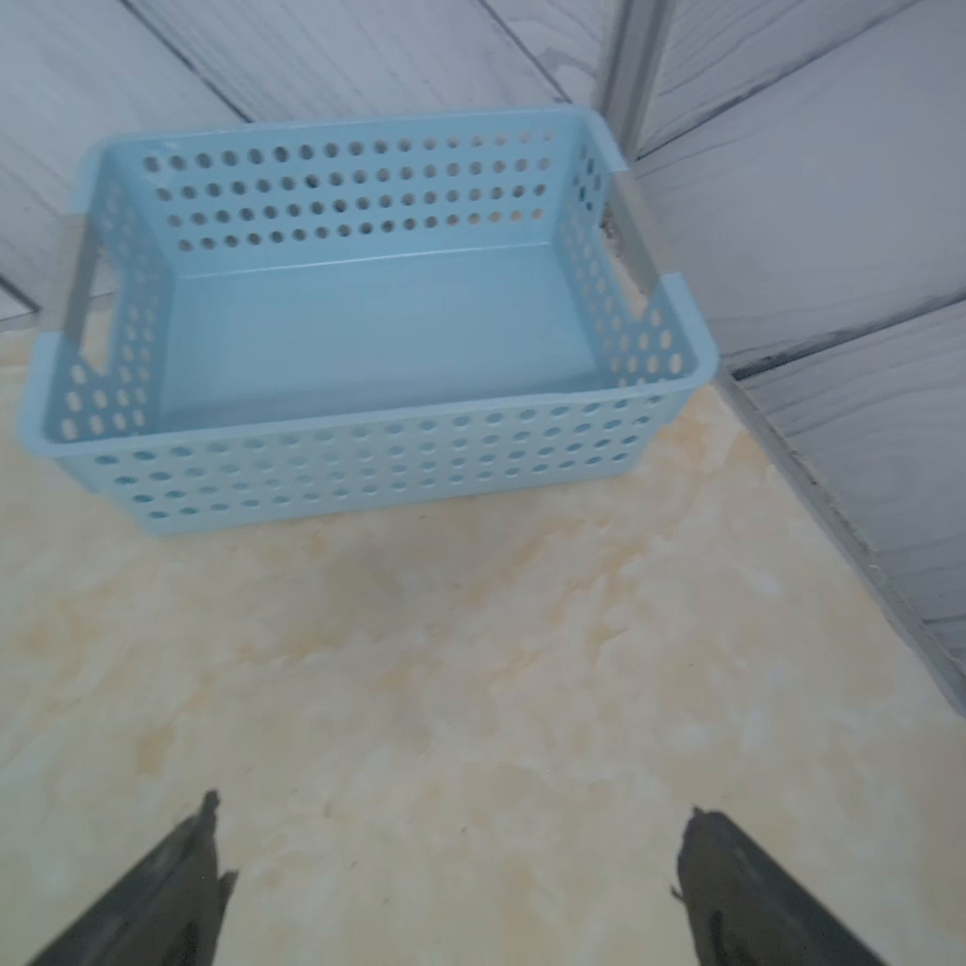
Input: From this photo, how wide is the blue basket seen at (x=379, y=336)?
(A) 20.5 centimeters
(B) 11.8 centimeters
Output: (A)
